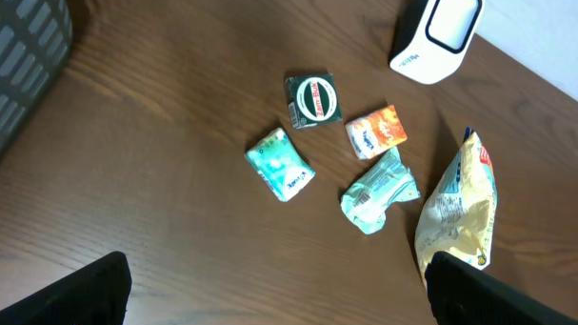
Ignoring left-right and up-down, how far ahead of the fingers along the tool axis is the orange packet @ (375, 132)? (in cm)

Approximately 31.9 centimetres.

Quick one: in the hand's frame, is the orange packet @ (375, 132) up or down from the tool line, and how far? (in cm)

Down 7.5 centimetres.

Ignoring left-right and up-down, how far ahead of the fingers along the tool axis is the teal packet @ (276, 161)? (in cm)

Approximately 25.0 centimetres.

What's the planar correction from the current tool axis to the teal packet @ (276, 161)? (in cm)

Right 0.2 centimetres, down 8.6 centimetres.

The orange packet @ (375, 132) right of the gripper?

Yes.

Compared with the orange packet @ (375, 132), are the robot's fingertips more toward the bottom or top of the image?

Bottom.

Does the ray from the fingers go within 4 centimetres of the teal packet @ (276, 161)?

No.

